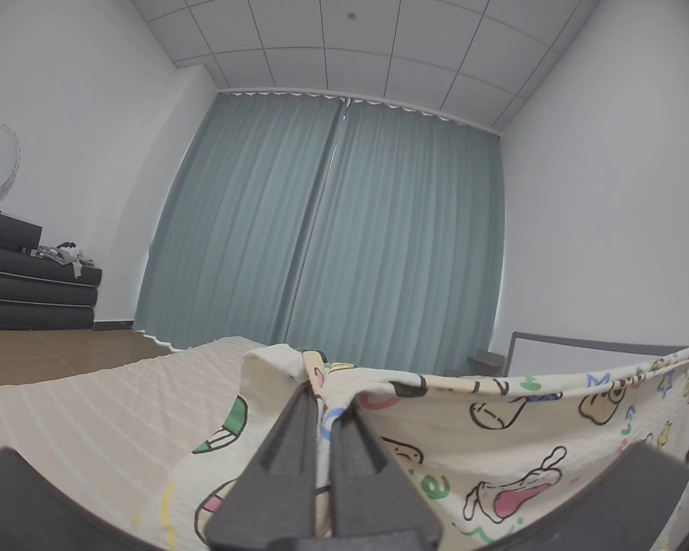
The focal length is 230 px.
Q1. Distance between the point at column 283, row 186 and the point at column 238, row 150 please
I need it in meters. Tell me briefly.
A1. Roughly 0.69 m in a straight line.

Q2. How much distance separates the camera from the point at column 168, row 348? I need it in meters. Answer in a sentence.
A2. It's 1.69 m away.

Q3. The point at column 321, row 271 from the point at column 229, row 183, distance? I need it in meters. Tell me briefly.
A3. Roughly 1.22 m in a straight line.

Q4. Find the depth of the point at column 238, row 150. I need it in meters. Tell me briefly.
A4. 1.94 m or so.

Q5. Say whether the point at column 283, row 186 is located less than 4 m from the camera that shot this. True or false?
A5. True

Q6. How far from the camera would you say the point at column 283, row 210 is? I need it in meters. Tell me briefly.
A6. Estimated at 1.86 m.

Q7. I need to know: is the point at column 221, row 133 over 0.8 m from the camera? True or false?
A7. True

